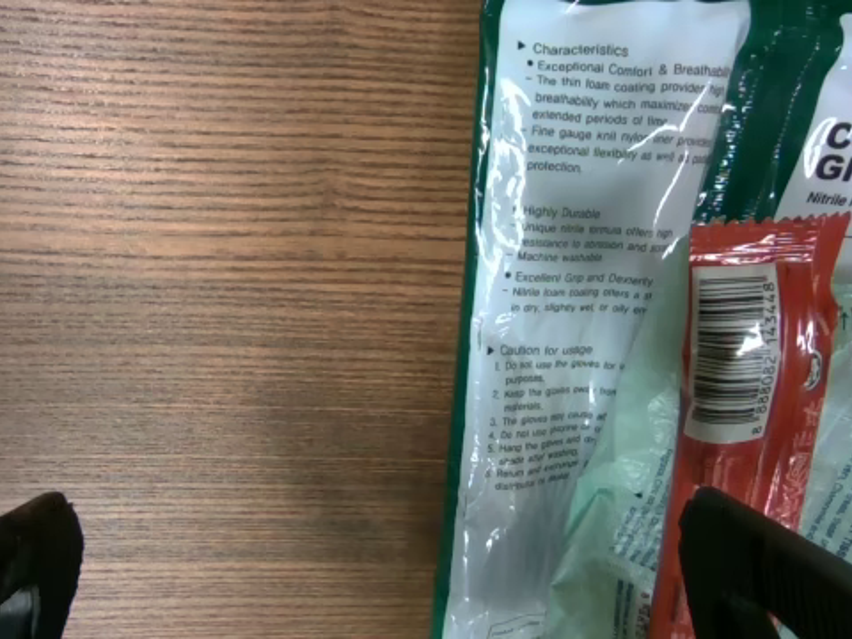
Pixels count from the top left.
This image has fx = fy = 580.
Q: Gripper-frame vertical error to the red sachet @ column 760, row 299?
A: up 3.3 cm
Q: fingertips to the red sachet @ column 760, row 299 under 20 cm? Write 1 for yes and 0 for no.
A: 1
